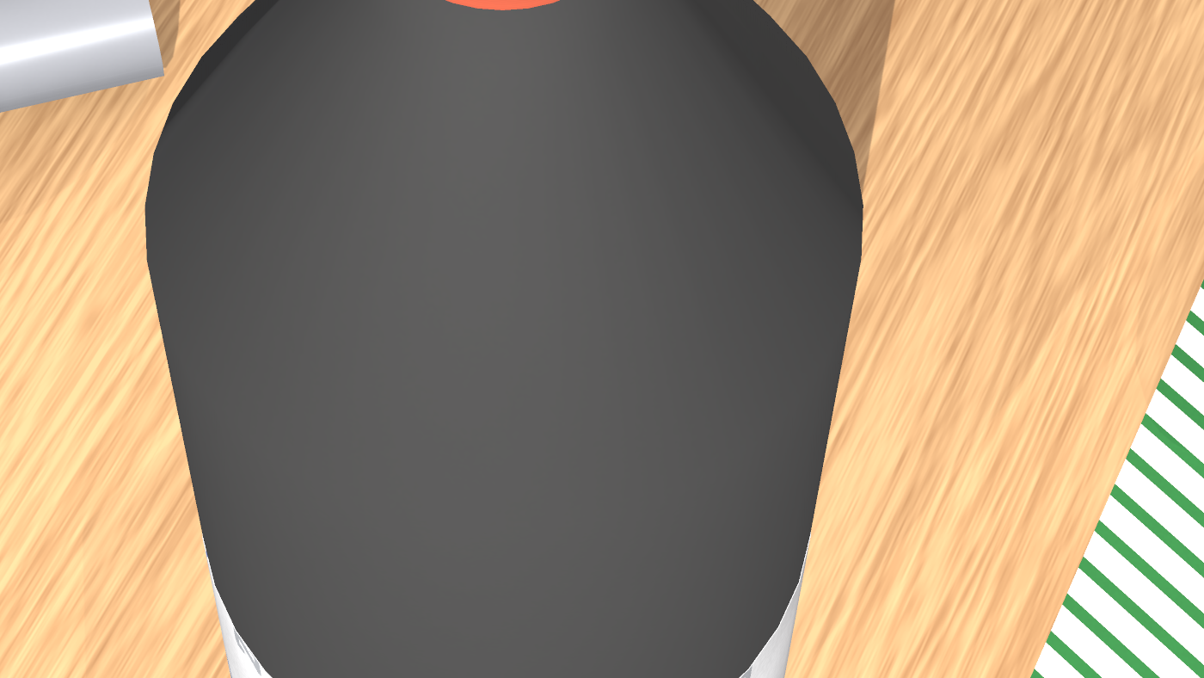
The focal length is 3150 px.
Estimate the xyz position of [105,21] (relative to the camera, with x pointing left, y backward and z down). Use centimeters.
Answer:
(10.2, -65.0, -6.6)

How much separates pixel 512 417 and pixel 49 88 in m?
0.321

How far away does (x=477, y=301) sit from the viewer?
0.348 meters

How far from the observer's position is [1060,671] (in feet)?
2.002

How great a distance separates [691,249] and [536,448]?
0.095 feet

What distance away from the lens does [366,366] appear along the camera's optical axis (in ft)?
1.167

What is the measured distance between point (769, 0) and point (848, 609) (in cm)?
14.5

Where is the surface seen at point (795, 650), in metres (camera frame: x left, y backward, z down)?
(-0.038, -0.611, 0.060)

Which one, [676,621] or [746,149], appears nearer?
[746,149]

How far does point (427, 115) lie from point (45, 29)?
0.328 m

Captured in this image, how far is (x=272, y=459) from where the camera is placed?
1.210 ft

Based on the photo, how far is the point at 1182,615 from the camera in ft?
2.023

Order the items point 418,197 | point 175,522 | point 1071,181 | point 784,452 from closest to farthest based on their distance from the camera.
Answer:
point 418,197 → point 784,452 → point 175,522 → point 1071,181

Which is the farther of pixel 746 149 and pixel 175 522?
pixel 175 522

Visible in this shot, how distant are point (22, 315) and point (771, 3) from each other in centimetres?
17.5

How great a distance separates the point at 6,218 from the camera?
2.146 ft

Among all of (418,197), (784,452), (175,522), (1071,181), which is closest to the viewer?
(418,197)

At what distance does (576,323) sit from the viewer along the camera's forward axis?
0.350m

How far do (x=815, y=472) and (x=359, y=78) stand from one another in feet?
0.336

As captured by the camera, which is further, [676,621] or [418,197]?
[676,621]

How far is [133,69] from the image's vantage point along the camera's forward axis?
656 millimetres

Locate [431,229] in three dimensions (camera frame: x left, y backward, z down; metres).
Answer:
(0.019, -0.344, -0.012)

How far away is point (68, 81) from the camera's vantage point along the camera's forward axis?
0.654m
